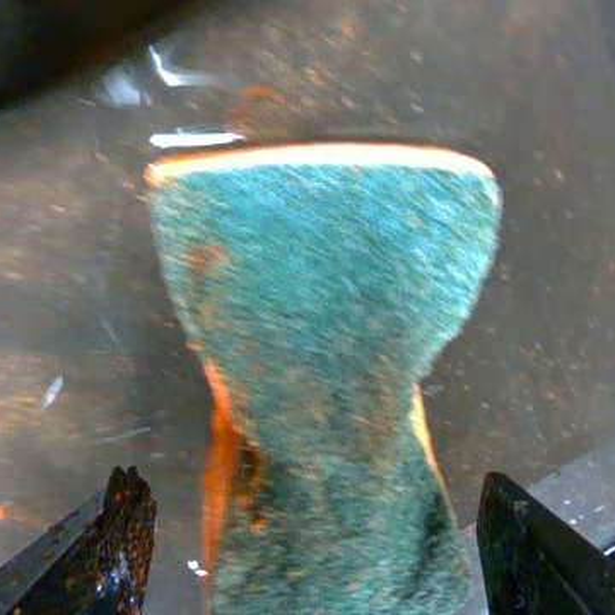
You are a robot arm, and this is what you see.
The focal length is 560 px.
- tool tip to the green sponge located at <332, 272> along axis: 2 centimetres.
